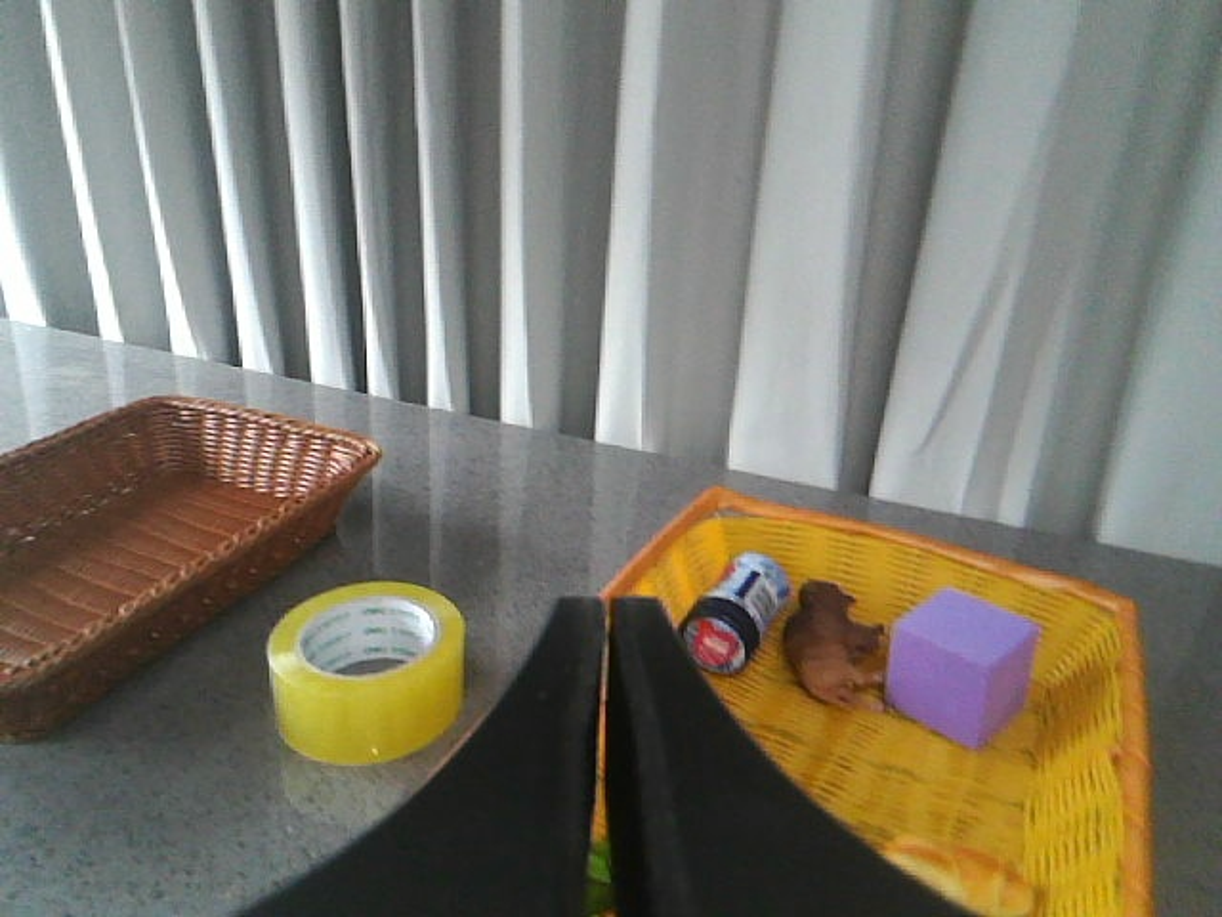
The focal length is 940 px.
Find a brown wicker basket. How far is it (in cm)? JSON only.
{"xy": [163, 507], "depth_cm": 75.4}
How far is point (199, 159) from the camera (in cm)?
102.3
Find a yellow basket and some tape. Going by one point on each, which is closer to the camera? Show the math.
Yellow basket: pixel (1054, 797), depth ≈ 49.9 cm
Tape: pixel (367, 658), depth ≈ 59.6 cm
Compare the depths: 49.9 < 59.6
Answer: yellow basket
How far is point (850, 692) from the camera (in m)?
0.580
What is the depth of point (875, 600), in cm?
64.9
